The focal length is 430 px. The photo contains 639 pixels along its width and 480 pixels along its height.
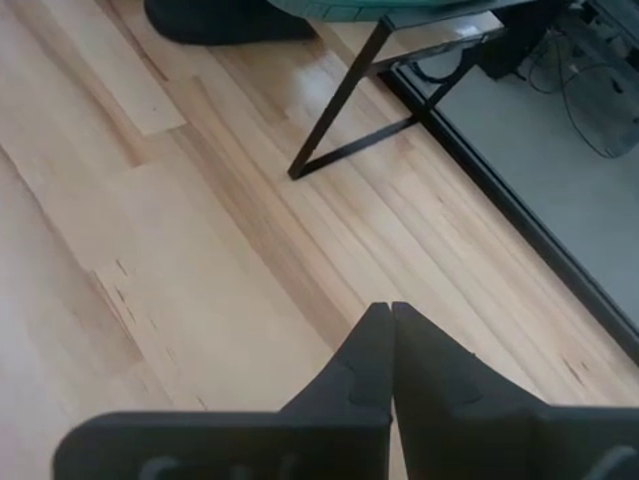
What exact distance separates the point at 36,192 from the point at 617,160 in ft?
9.080

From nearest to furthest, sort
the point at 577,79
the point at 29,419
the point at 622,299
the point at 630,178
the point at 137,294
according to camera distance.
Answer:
the point at 29,419 < the point at 137,294 < the point at 622,299 < the point at 630,178 < the point at 577,79

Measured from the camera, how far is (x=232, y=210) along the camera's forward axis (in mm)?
370

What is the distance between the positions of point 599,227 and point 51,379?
225.3 centimetres

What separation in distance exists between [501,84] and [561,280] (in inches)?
83.96

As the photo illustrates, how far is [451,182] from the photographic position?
0.480m

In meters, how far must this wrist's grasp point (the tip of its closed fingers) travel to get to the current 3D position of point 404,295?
0.284

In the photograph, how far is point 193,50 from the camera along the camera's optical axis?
44.7cm

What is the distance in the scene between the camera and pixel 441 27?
1.050 feet

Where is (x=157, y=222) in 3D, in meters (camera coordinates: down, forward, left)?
(-0.014, 0.344, 0.124)

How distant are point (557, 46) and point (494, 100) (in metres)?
0.904

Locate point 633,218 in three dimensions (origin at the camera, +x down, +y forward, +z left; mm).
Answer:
(-113, 2082, -1615)

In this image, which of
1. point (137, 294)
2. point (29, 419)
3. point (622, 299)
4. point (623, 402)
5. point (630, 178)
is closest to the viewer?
point (29, 419)

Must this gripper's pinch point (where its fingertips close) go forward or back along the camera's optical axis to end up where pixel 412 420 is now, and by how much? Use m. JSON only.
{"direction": "back", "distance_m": 0.029}

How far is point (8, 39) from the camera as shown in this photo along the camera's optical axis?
1.251 feet

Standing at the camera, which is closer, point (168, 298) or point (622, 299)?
point (168, 298)

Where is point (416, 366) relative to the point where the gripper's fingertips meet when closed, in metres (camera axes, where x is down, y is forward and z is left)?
(0.004, -0.033, 0.002)

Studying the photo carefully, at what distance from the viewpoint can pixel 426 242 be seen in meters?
0.424

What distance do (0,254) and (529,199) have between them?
1971 mm

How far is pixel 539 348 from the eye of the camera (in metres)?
0.405

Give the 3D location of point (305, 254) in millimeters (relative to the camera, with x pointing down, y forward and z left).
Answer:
(12, 372, 11)

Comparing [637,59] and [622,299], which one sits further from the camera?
[637,59]

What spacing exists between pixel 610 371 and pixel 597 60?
284.2 centimetres

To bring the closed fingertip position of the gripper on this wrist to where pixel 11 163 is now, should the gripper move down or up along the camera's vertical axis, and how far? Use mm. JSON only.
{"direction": "up", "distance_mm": 75}

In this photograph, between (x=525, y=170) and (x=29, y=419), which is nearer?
(x=29, y=419)

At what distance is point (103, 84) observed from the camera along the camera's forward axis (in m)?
0.390

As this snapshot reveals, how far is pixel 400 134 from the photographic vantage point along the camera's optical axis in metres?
0.489
